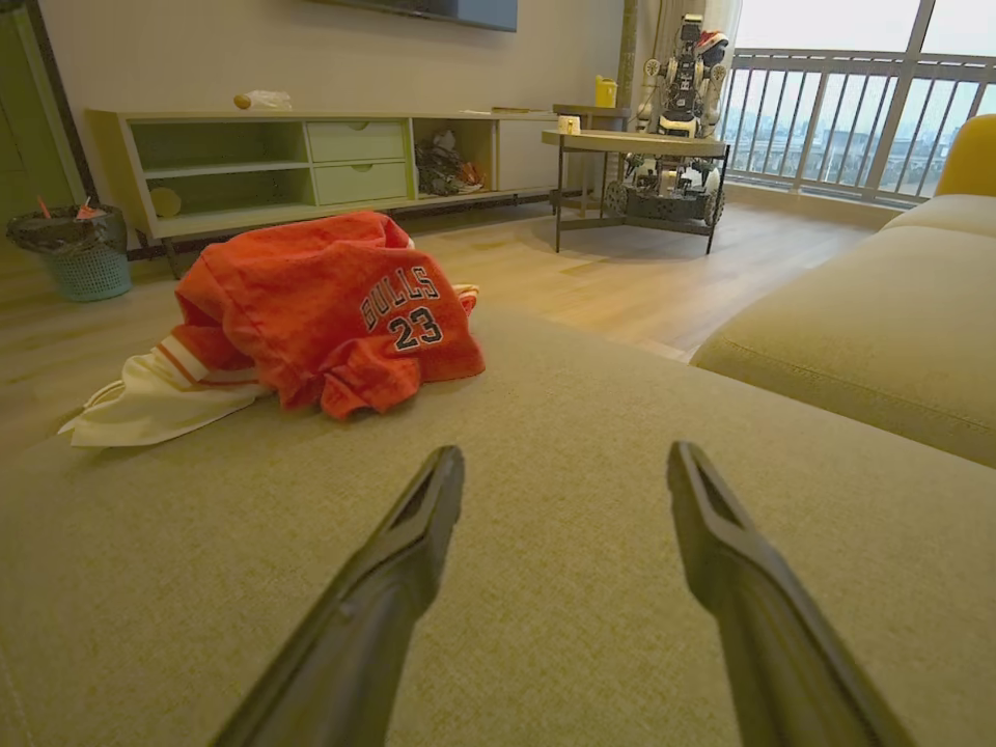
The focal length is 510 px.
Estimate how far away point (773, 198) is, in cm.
362.8
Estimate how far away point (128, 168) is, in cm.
156.6
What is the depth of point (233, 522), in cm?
27.1
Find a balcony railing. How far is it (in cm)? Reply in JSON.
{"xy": [817, 102], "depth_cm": 339.0}
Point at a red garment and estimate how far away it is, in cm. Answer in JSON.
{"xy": [319, 302], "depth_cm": 33.0}
